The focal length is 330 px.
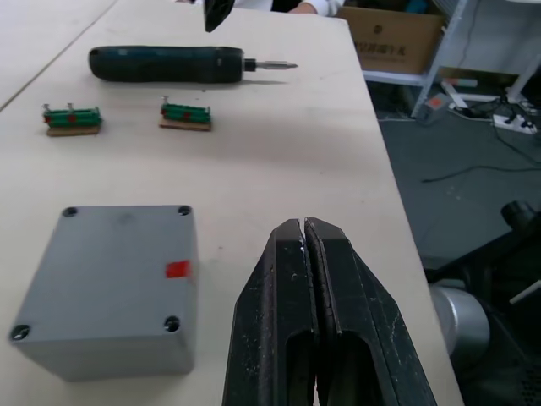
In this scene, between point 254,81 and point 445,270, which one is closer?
point 254,81

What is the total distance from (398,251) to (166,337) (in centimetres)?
18.1

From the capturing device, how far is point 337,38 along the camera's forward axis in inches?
20.78

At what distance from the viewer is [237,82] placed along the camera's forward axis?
0.399m

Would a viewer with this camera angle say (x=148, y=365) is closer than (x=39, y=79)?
Yes

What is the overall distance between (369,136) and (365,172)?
0.062 m

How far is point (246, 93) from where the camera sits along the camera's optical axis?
0.385 m

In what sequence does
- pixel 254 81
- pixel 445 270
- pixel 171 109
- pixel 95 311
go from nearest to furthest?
pixel 95 311 → pixel 171 109 → pixel 254 81 → pixel 445 270

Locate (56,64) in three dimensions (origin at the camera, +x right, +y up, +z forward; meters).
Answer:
(-0.252, 0.161, 0.385)

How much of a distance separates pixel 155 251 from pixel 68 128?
8.19 inches

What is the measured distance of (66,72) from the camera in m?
0.376

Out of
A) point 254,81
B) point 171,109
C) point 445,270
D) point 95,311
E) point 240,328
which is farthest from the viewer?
point 445,270

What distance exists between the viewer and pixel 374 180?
1.000ft

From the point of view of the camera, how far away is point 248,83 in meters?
0.402

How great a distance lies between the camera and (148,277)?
0.159m

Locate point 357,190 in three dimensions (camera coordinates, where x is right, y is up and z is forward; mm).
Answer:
(76, 10, 294)

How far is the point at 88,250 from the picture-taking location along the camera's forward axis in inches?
6.52

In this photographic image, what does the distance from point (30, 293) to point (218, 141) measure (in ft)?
0.678

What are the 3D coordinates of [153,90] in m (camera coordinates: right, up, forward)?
(-0.131, 0.125, 0.369)

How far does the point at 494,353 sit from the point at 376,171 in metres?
0.218

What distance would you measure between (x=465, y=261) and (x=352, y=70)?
460 millimetres

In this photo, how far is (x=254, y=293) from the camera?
0.222 ft

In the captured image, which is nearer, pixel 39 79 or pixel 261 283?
pixel 261 283
